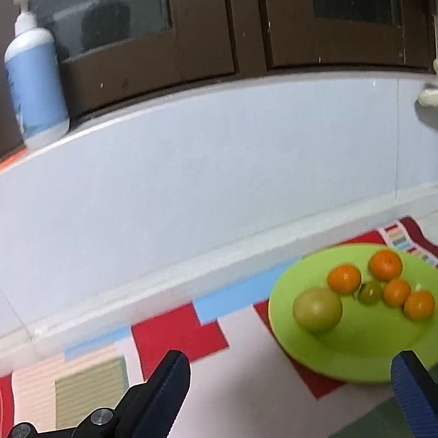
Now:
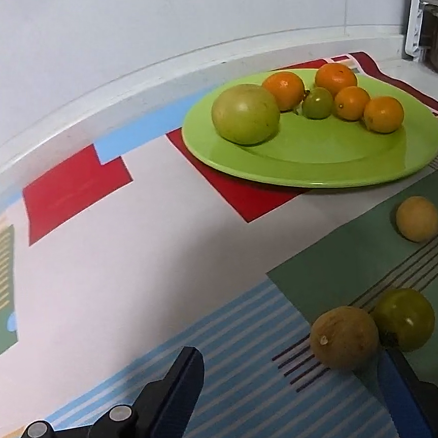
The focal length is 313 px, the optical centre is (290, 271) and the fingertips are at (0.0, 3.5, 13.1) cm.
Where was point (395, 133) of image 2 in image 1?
[427, 322]
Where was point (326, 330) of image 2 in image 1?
out of view
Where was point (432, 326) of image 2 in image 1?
out of view
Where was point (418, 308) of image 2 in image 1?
out of view
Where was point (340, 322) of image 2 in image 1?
out of view
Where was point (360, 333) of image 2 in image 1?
out of view
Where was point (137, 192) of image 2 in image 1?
[232, 358]
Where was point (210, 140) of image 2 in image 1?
[290, 325]
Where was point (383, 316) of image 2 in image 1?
out of view
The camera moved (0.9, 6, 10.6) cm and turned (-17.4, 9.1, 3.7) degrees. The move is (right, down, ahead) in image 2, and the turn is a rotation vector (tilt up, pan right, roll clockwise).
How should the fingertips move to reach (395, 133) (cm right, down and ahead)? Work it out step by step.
In image 1: (427, 322)
Lens distortion: too large to triangulate
Estimated depth ≈ 23.4 cm
Right of the camera ≈ 8.8 cm
Down from the camera ≈ -11.6 cm
Offset = (right, down, depth) − fingertips = (8.8, -11.6, 23.4) − (0.0, 3.5, 13.1) = (8.8, -15.1, 10.3) cm
If I closed now, would that point be between the fingertips? no
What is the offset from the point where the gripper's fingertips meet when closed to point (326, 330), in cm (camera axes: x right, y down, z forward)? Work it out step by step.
In image 1: out of view, so can't triangulate
Estimated depth ≈ 12.2 cm
Right of the camera = (x − centre x) × depth / focal length = (326 − 290) × 12.2 / 313 = 1.4 cm
Down from the camera = (y − centre y) × depth / focal length = (330 − 271) × 12.2 / 313 = 2.3 cm
Offset = (right, down, depth) − fingertips = (1.4, 2.3, 12.2) − (0.0, 3.5, 13.1) = (1.4, -1.2, -0.9) cm
If I closed now, would that point be between the fingertips? maybe
